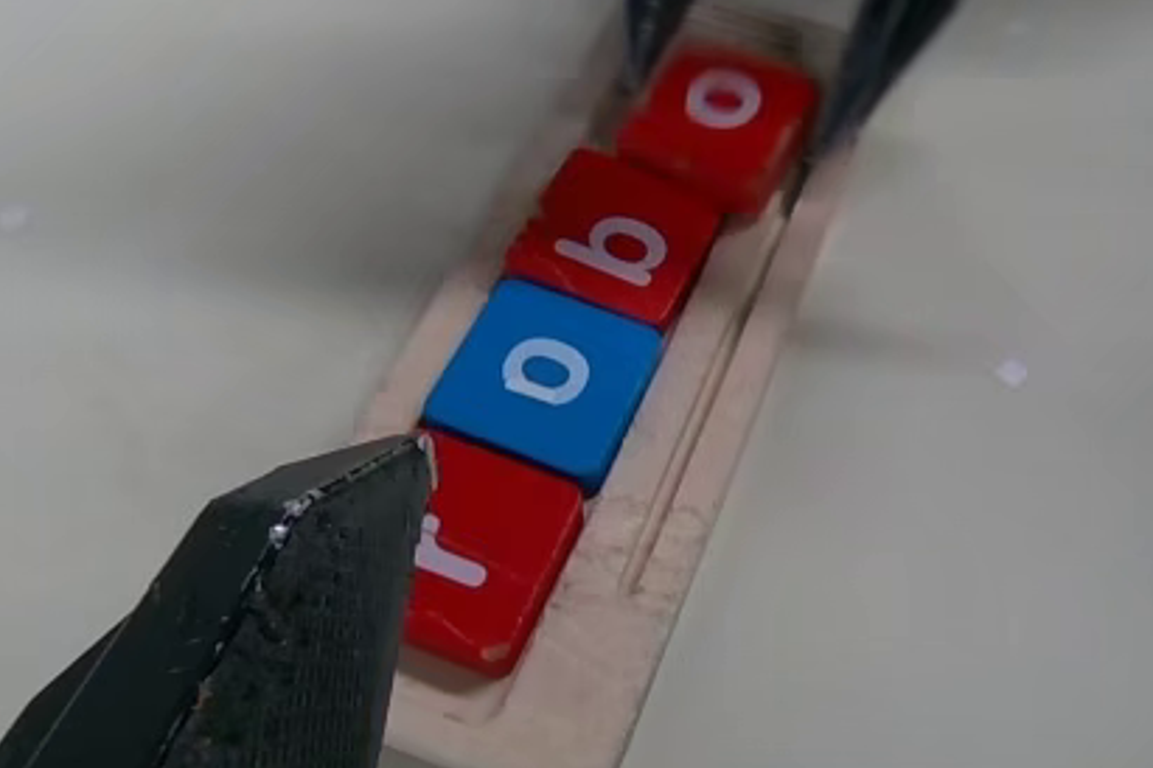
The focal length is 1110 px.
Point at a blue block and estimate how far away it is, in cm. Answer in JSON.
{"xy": [548, 379], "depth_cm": 18.2}
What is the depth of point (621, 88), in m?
0.225
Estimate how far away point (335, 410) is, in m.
0.184
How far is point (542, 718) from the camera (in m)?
0.156
